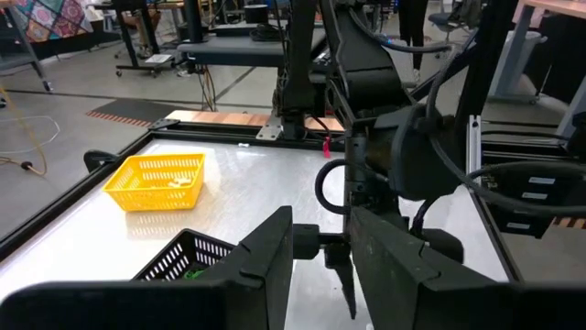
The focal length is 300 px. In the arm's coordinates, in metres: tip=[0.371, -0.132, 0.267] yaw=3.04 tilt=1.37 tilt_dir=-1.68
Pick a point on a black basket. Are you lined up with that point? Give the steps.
Black basket: at (194, 251)
Where the gripper would land if it went straight down: below the image
Gap right in the image ≈ -0.147 m
Gap up in the image ≈ 0.210 m
Image right, in the arm's axes = (cos(yaw), sin(yaw)) = (cos(3.04), sin(3.04)) = (-0.995, 0.101)
Image up, in the arm's axes = (-sin(yaw), cos(yaw)) = (-0.101, -0.995)
Move = gap right × image right + gap up × image up = -0.147 × (-0.995, 0.101) + 0.210 × (-0.101, -0.995) = (0.125, -0.224) m
New position = tip + move = (0.371, -0.132) + (0.125, -0.224) = (0.496, -0.356) m
Length of the move = √(0.125² + (-0.224)²) = 0.257 m
Lined up (within 0.02 m)? 0.257 ≥ 0.02, so no
